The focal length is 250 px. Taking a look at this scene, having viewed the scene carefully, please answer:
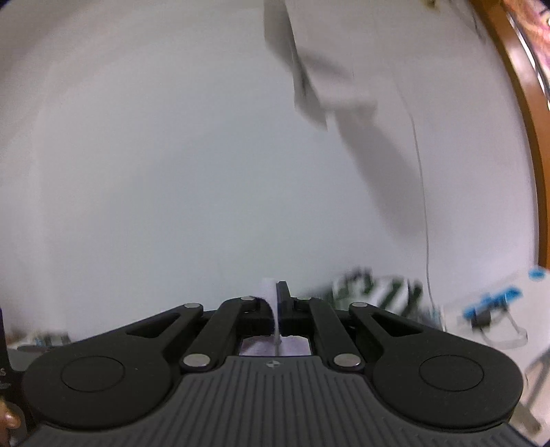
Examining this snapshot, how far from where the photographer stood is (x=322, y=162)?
73.6 centimetres

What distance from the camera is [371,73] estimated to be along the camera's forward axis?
700mm

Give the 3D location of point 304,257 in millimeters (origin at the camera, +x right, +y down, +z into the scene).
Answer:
(92, 105, 767)

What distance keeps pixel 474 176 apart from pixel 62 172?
1.58 meters

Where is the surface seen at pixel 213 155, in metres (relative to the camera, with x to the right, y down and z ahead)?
(-0.184, -0.201, 0.732)

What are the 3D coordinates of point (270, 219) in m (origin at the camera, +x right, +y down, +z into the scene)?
(-0.013, -0.010, 0.756)

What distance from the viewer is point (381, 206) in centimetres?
74.7

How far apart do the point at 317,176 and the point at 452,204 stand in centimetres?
50.5

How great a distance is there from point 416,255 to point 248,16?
3.294 feet

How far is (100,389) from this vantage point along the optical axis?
3.7cm

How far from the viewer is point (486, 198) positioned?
731 mm

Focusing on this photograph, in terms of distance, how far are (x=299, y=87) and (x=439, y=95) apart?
69.8cm

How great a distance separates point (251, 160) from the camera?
0.73 meters

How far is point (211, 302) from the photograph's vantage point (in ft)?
2.58

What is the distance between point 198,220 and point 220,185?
0.12 meters

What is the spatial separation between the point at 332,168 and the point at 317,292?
38.3 cm

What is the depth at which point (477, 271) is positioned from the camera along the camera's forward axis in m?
0.75

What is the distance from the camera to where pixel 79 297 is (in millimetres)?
783
